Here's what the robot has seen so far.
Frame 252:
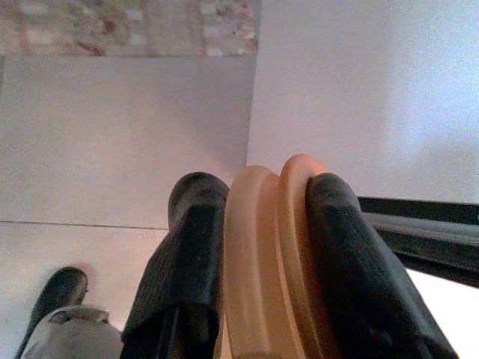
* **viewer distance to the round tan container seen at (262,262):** 2.6 in
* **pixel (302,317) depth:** 2.4 in
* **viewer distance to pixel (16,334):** 21.4 in
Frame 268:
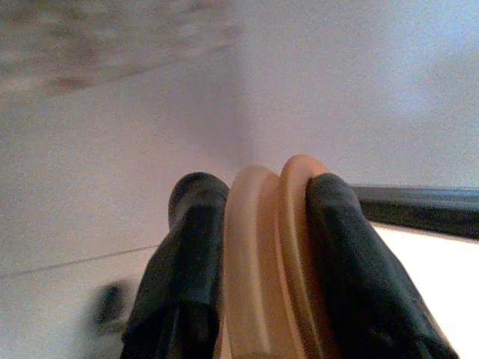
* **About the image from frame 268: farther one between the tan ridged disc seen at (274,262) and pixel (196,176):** pixel (196,176)
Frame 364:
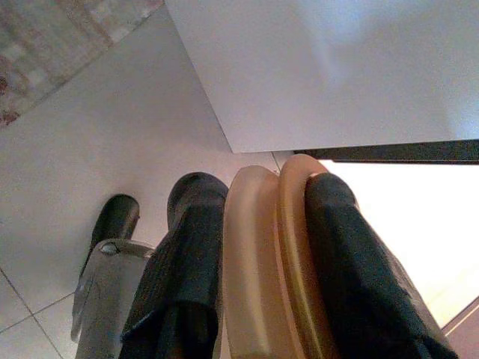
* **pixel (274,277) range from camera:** 2.6 in
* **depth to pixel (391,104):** 9.2 in
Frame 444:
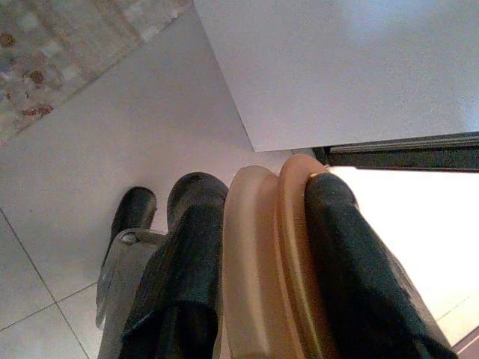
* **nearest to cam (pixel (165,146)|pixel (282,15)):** pixel (282,15)
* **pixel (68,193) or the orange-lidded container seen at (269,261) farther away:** pixel (68,193)
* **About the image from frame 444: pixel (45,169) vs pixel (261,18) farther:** pixel (45,169)
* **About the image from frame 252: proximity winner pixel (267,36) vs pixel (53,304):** pixel (53,304)
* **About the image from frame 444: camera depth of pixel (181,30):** 23.7 in
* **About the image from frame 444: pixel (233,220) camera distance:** 3.0 in
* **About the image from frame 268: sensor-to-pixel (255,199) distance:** 3.1 in
